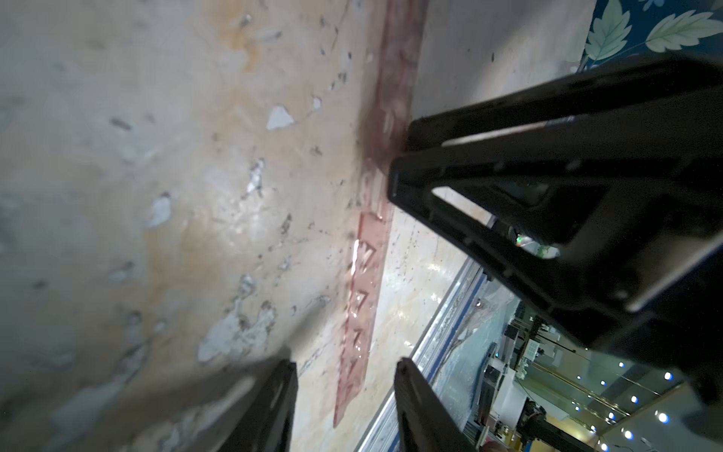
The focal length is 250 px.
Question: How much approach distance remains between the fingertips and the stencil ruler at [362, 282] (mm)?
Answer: Around 33 mm to go.

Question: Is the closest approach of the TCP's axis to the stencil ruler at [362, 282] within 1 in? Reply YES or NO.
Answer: YES

